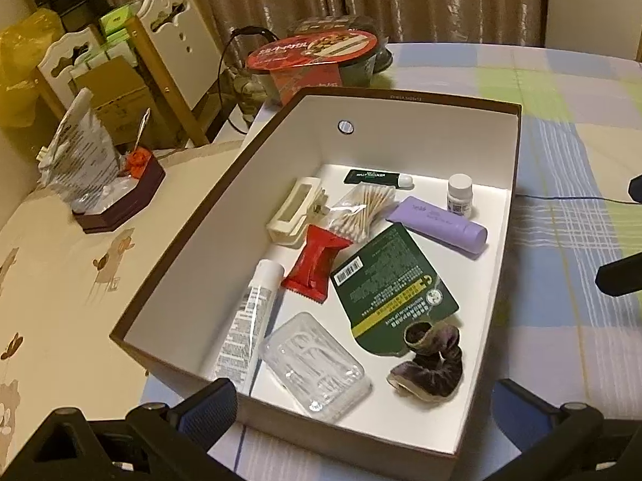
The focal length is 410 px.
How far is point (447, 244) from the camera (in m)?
0.41
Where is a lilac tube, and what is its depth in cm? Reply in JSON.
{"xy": [435, 222], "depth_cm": 40.1}
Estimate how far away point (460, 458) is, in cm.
28.4
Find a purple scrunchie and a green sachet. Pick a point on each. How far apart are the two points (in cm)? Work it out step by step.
Purple scrunchie: at (427, 358), depth ≈ 30.7 cm
Green sachet: at (392, 290), depth ≈ 35.5 cm
Offset in the image plane ≈ 5.8 cm
Depth offset = 35.5 - 30.7 = 4.8 cm
Total distance = sqrt(offset in the image plane^2 + depth offset^2) = sqrt(5.8^2 + 4.8^2) = 7.5 cm
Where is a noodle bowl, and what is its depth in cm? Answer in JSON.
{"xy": [313, 60], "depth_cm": 51.4}
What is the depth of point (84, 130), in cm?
87.9
